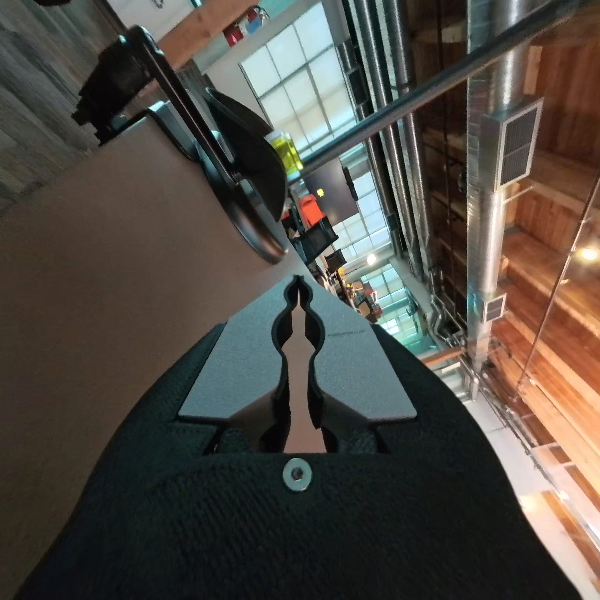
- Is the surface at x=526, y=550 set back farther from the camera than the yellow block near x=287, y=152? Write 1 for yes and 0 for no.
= 0
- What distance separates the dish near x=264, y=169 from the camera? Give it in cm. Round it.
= 22
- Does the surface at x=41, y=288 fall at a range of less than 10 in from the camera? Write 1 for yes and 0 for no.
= 1
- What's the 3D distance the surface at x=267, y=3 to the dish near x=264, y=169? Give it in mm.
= 7139
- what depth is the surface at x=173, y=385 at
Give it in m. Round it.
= 0.07
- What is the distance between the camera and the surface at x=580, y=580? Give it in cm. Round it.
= 444
